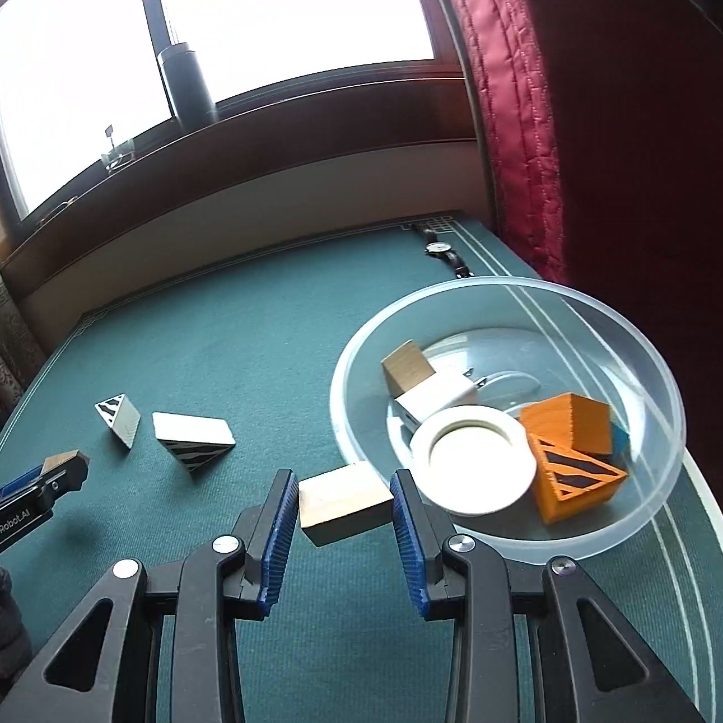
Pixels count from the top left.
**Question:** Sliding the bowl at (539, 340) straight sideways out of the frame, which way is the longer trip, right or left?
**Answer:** left

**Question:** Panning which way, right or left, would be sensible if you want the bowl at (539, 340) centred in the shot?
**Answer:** right

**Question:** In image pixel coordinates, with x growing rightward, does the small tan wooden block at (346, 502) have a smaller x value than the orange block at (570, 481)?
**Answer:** yes

